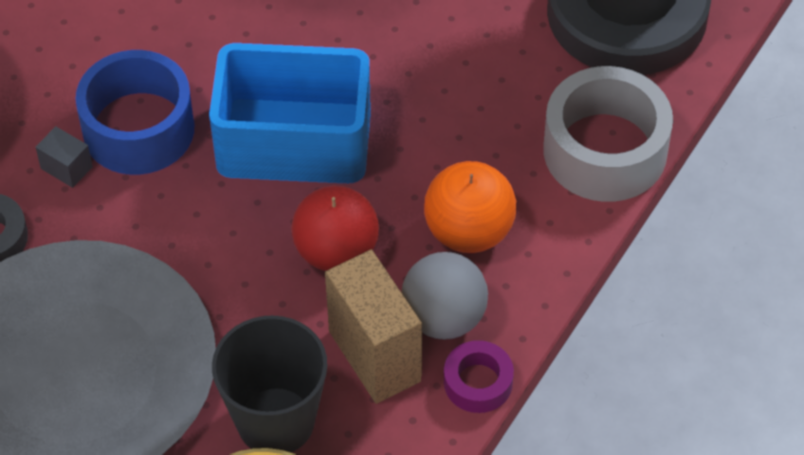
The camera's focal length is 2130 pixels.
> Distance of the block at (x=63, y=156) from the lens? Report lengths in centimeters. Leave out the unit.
172
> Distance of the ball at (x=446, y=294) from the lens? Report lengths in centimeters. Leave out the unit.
161
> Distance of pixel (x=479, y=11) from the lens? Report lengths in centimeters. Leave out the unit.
184
